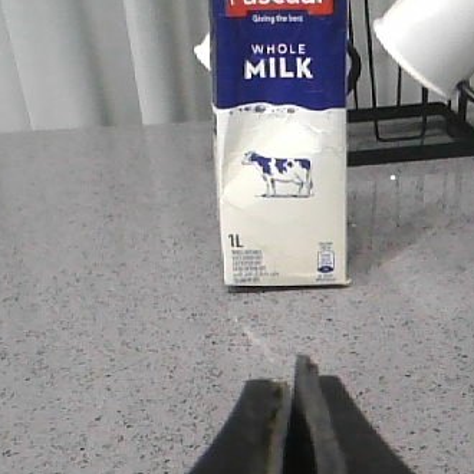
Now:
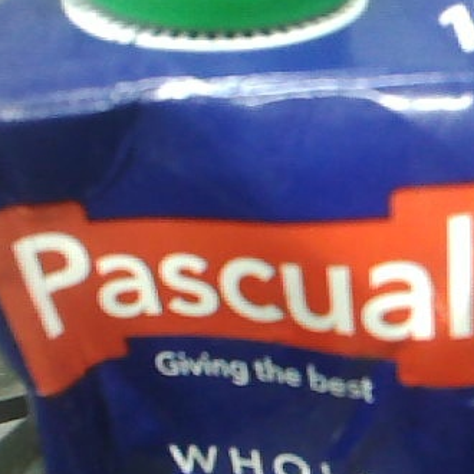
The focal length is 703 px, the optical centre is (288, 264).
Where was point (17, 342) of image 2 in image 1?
moved
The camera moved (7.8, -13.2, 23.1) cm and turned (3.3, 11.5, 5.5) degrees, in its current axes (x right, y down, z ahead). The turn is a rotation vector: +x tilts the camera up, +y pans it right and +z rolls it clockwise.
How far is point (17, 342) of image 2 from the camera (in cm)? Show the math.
Same point in image 1: it moved, so can't triangulate
Depth ≈ 6.8 cm
